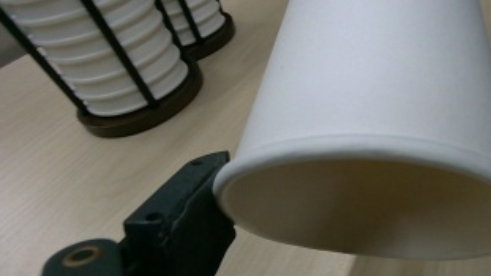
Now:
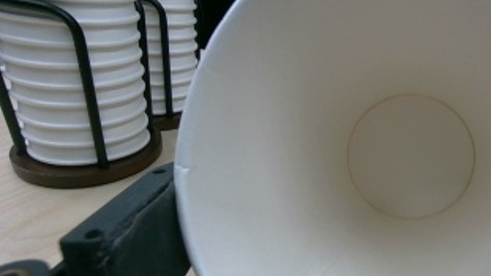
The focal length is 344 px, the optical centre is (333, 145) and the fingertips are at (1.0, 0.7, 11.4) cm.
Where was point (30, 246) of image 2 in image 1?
[119, 189]
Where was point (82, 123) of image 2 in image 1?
[118, 69]
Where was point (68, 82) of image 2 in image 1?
[86, 30]
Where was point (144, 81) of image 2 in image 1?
[160, 11]
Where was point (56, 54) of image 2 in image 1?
[60, 3]
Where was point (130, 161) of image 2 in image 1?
[176, 95]
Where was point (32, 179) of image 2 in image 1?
[102, 133]
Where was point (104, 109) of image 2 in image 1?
[131, 49]
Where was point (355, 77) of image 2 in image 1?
out of view
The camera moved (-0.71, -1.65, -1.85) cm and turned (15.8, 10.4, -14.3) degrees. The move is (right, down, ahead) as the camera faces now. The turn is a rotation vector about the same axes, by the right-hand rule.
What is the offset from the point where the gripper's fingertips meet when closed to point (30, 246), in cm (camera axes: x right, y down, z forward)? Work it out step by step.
Same point in image 1: (119, 189)
Lens distortion: small
Corrected for the turn = (119, 189) rotated by (-15.8, -10.4, 14.3) degrees = (-15, 228)
Parallax in x = -15 - 30 = -45 px
Pixels from centre = -15 - 333 = -348 px
Depth = (focal length * move right - pixels from centre * move ahead) / parallax = (344 * (-0.71) - (-348) * (-1.85)) / (-45) = (-244.24 - 643.8) / (-45) = -888.04 / (-45) = 19.7 cm
Right of the camera: about -17.5 cm
Down from the camera: about 5.9 cm
Offset = (right, down, depth) - fingertips = (-17.5, 5.9, 19.7) - (1.0, 0.7, 11.4) = (-18.5, 5.2, 8.3) cm
If I closed now, would that point be between the fingertips? no
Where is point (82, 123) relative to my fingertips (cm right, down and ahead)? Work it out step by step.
Same point in image 1: (118, 69)
Lens distortion: small
Corrected for the turn = (118, 69) rotated by (-15.8, -10.4, 14.3) degrees = (50, 97)
Parallax in x = 50 - 82 = -32 px
Pixels from centre = 50 - 333 = -283 px
Depth = (focal length * move right - pixels from centre * move ahead) / parallax = (344 * (-0.71) - (-283) * (-1.85)) / (-32) = (-244.24 - 523.55) / (-32) = -767.79 / (-32) = 24.0 cm
Right of the camera: about -17.7 cm
Down from the camera: about -1.5 cm
Offset = (right, down, depth) - fingertips = (-17.7, -1.5, 24.0) - (1.0, 0.7, 11.4) = (-18.7, -2.2, 12.6) cm
If I closed now, would that point be between the fingertips? no
